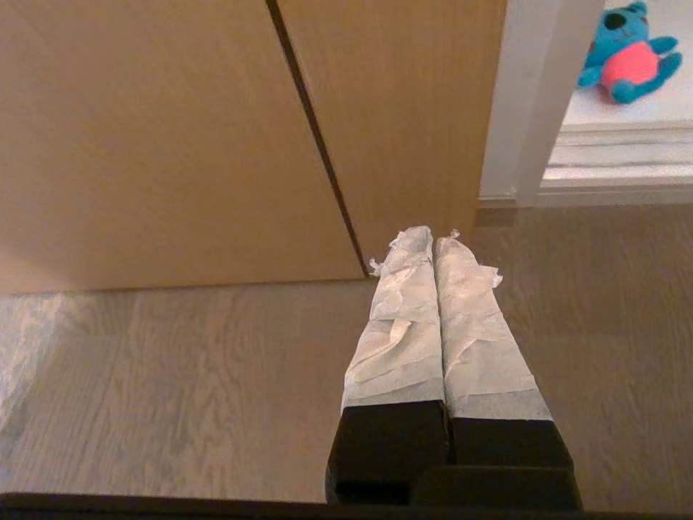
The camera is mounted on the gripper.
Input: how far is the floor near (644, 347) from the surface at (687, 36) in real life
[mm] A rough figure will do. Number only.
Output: 538
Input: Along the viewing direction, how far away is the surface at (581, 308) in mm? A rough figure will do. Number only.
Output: 673
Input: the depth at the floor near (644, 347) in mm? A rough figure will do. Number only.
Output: 635
